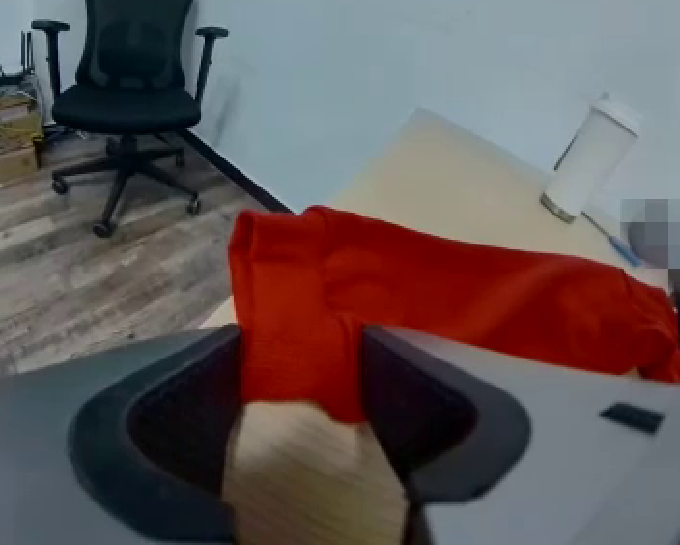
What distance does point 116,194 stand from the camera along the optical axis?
2.855 feet

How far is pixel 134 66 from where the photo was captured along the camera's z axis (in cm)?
84.4

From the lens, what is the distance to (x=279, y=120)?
1.057 meters

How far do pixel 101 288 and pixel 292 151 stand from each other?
879 millimetres

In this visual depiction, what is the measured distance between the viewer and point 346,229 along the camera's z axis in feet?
0.460

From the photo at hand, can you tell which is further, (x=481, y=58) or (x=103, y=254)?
(x=103, y=254)

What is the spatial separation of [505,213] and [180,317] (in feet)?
2.981

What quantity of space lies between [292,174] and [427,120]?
75.0 centimetres

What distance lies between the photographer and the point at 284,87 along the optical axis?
3.151ft

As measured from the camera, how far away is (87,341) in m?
0.689

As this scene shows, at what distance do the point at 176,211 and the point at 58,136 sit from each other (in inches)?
34.03

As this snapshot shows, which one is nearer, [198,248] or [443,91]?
[443,91]

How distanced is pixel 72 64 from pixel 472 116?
5.843ft

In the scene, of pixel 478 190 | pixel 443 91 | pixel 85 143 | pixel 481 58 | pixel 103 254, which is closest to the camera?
pixel 478 190

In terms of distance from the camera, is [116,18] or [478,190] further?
[116,18]

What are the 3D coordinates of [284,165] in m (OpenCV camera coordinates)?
(-0.231, -0.451, 1.163)

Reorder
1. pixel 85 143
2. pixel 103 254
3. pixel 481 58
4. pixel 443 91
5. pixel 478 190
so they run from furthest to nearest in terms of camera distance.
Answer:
pixel 85 143 > pixel 103 254 > pixel 443 91 > pixel 481 58 > pixel 478 190

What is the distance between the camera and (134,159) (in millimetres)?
935

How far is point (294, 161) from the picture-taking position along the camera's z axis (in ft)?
3.700

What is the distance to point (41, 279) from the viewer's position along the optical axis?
2.249ft

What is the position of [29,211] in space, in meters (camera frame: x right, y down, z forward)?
(-1.202, -0.150, 0.760)

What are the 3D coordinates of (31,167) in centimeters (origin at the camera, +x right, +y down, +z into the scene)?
(-137.7, -37.4, 82.6)

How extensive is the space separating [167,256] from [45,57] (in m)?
1.175
